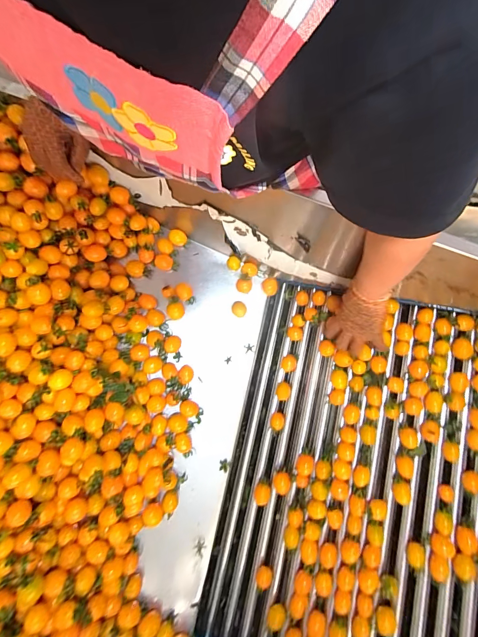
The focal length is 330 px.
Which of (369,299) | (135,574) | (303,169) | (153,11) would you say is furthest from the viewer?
(135,574)

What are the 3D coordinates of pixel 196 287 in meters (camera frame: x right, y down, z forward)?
(-0.076, -0.063, 0.621)

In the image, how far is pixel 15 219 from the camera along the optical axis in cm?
48.0

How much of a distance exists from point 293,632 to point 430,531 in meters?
0.27

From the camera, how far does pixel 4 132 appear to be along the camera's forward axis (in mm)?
453

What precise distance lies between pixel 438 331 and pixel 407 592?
1.308ft

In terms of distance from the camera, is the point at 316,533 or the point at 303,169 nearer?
the point at 303,169

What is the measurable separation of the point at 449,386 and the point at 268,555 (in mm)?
425

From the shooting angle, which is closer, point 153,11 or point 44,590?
point 153,11

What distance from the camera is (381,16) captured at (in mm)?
100

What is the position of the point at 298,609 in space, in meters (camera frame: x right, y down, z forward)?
(0.099, 0.448, 0.566)

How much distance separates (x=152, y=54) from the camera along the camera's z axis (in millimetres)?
154

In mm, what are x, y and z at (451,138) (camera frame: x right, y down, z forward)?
(108, -92, 148)

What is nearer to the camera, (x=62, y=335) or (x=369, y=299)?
(x=369, y=299)

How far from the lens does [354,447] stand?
578mm

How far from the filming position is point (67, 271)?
544 mm

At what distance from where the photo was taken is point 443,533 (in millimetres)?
512

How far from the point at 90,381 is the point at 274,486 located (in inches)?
14.04

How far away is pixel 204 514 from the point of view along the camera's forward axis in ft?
1.94

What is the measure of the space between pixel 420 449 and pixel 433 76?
571mm

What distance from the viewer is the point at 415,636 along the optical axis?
0.52 metres

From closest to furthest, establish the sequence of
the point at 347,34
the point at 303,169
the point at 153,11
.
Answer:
1. the point at 347,34
2. the point at 153,11
3. the point at 303,169

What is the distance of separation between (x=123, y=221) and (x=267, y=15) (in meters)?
0.48
